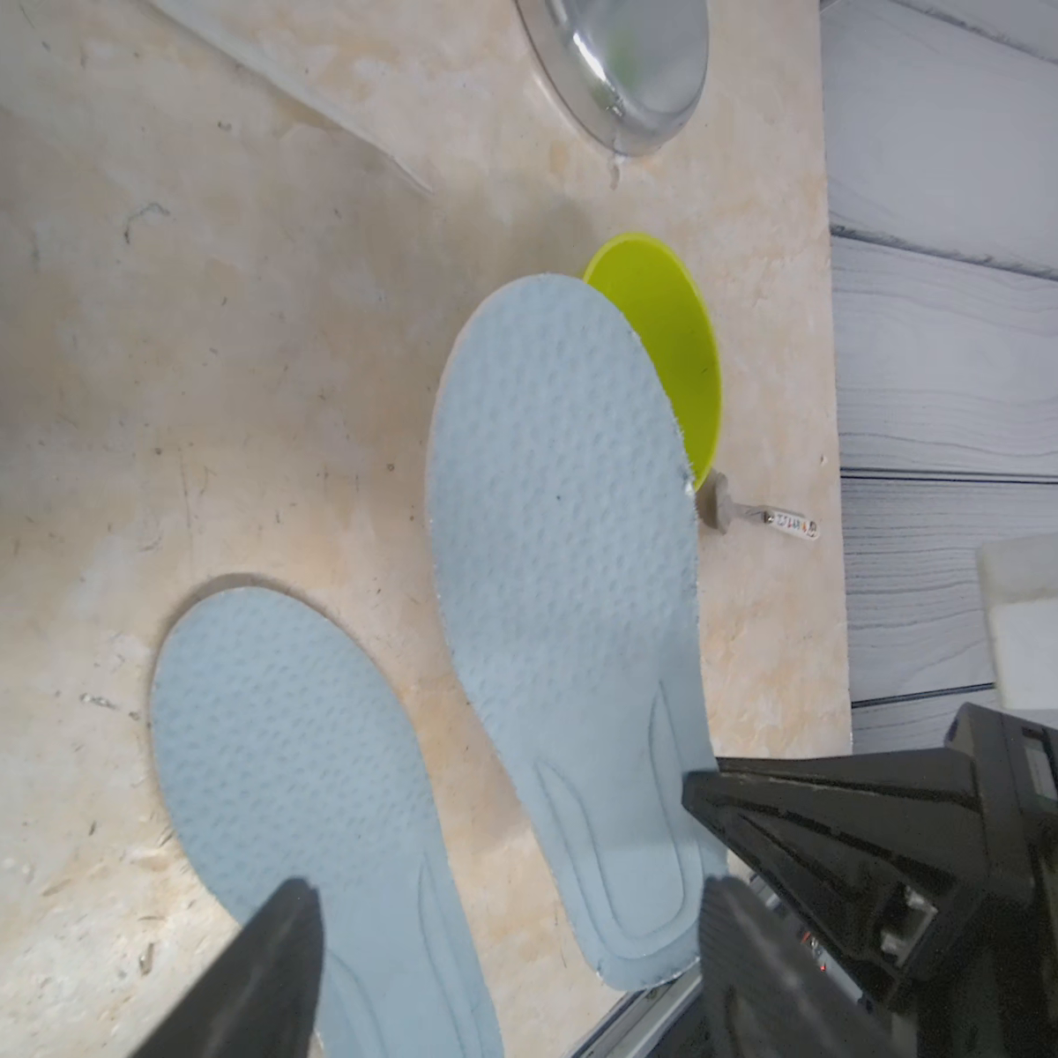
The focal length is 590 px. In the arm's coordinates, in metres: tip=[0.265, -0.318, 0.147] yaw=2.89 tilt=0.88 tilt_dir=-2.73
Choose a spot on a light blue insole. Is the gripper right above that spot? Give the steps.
Light blue insole: at (283, 740)
Where the gripper would land: (216, 733)
Error right in the image: about 0.022 m
Error up in the image: about -0.006 m
Image right, in the arm's axes = (cos(yaw), sin(yaw)) = (cos(2.89), sin(2.89)) = (-0.969, 0.249)
Image up, in the arm's axes = (-sin(yaw), cos(yaw)) = (-0.249, -0.969)
Move = error right * image right + error up * image up = 0.022 * (-0.969, 0.249) + (-0.006) * (-0.249, -0.969) = (-0.020, 0.011) m
Goal = tip + move = (0.265, -0.318) + (-0.020, 0.011) = (0.245, -0.307) m
Length of the move = sqrt((-0.020)^2 + 0.011^2) = 0.023 m
Lined up (within 0.02 m)? 0.023 >= 0.02, so no
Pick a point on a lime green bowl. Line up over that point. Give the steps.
Lime green bowl: at (636, 270)
Where the gripper would land: (216, 733)
Error right in the image: about 0.172 m
Error up in the image: about 0.178 m
Image right, in the arm's axes = (cos(yaw), sin(yaw)) = (cos(2.89), sin(2.89)) = (-0.969, 0.249)
Image up, in the arm's axes = (-sin(yaw), cos(yaw)) = (-0.249, -0.969)
Move = error right * image right + error up * image up = 0.172 * (-0.969, 0.249) + 0.178 * (-0.249, -0.969) = (-0.211, -0.130) m
Goal = tip + move = (0.265, -0.318) + (-0.211, -0.130) = (0.054, -0.448) m
Length of the move = sqrt((-0.211)^2 + (-0.130)^2) = 0.248 m
Already lined up (within 0.02 m)? 0.248 >= 0.02, so no
